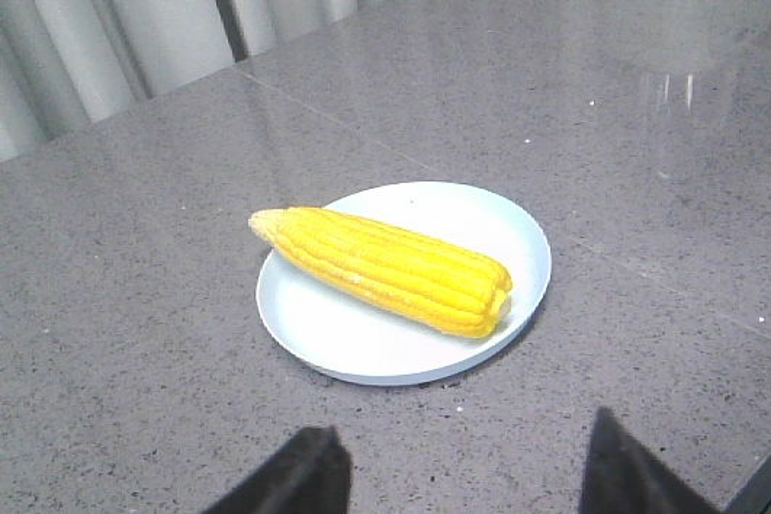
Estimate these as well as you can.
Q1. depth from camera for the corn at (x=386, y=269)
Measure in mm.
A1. Approx. 406mm

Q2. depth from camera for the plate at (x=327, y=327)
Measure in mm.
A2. Approx. 431mm

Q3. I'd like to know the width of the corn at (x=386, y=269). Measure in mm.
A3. Approx. 47mm

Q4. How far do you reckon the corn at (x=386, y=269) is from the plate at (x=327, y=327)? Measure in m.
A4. Approx. 0.057m

